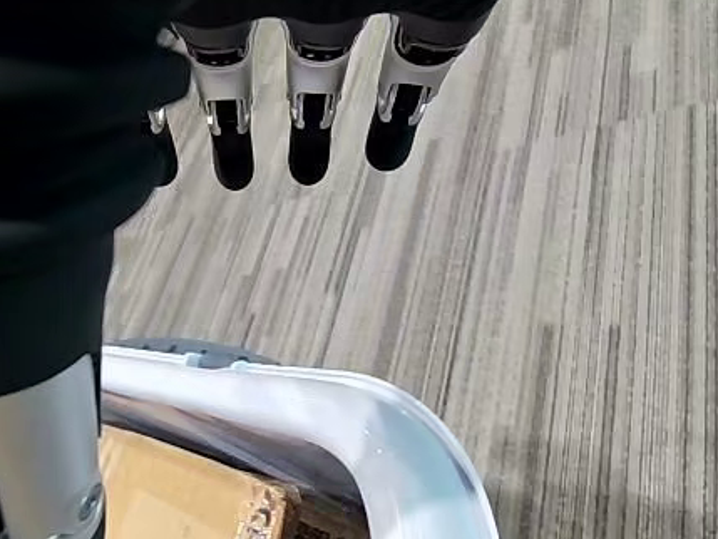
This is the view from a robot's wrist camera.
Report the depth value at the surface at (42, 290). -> approximately 5.4 centimeters
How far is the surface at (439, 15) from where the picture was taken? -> approximately 9.0 centimeters
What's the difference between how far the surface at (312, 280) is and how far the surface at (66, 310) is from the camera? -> approximately 80.0 centimeters
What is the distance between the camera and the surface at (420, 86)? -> approximately 14.4 centimeters
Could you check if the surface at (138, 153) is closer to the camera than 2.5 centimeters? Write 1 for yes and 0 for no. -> 0
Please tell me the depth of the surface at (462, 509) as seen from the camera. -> approximately 12.1 centimeters
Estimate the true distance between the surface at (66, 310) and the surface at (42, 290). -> approximately 0.4 centimeters
